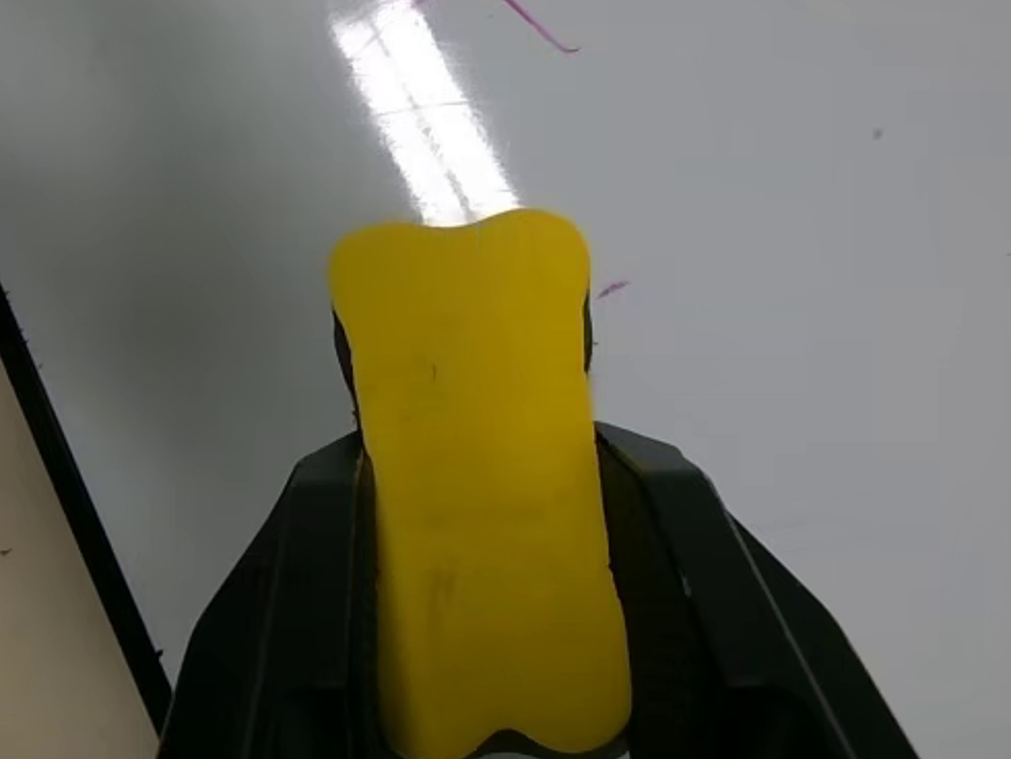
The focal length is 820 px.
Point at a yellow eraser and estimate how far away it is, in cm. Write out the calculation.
Location: (477, 491)
Opposite edges: (454, 228), (506, 741)
Size in the image = √((506 − 454)² + (741 − 228)²) = 516 px
True size ≈ 5.7 cm
Depth = focal length × true size ÷ size in the image = 820 × 5.7 ÷ 516 = 9.1 cm
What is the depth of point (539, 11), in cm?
13.7
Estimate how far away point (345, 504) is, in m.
0.075
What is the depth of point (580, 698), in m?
0.076
